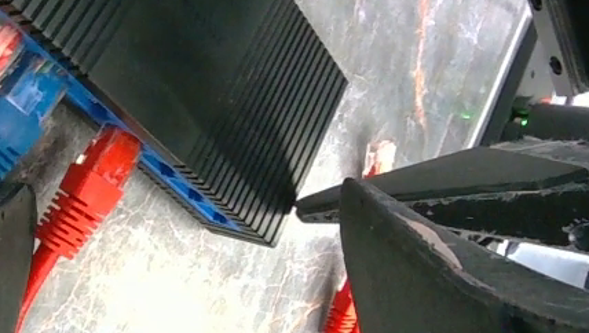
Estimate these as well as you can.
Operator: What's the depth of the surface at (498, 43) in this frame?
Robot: approx. 41.4 cm
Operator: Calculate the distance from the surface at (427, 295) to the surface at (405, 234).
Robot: approx. 1.4 cm
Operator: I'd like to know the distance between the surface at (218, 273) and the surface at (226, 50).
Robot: approx. 8.9 cm
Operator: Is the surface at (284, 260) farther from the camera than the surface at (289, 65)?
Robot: yes
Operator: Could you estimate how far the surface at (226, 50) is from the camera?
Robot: approx. 15.9 cm
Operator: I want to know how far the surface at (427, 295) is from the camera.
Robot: approx. 10.0 cm
